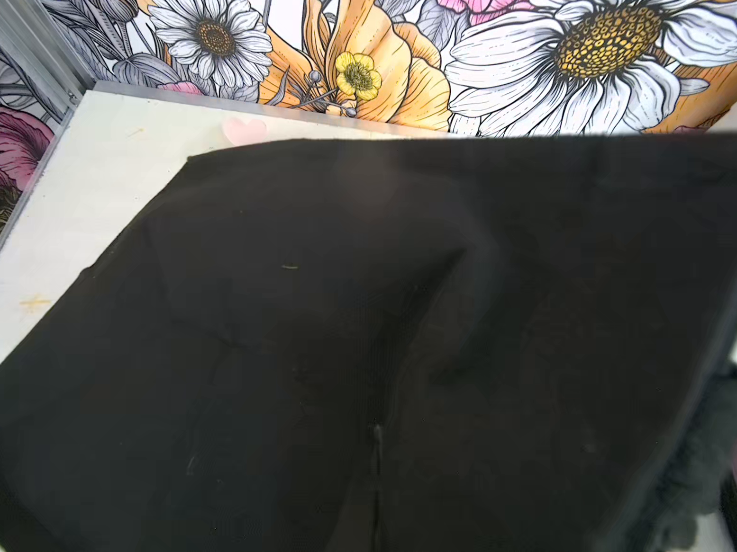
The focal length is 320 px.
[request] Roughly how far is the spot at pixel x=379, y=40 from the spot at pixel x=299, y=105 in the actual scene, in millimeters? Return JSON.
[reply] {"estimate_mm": 141}
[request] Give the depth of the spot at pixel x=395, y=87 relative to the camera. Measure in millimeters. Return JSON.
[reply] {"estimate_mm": 412}
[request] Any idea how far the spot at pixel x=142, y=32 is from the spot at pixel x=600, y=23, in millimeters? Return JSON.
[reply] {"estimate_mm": 517}
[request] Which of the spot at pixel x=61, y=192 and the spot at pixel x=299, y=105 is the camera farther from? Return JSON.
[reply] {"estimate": "spot at pixel x=299, y=105"}
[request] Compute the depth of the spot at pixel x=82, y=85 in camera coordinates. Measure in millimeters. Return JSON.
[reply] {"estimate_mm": 418}
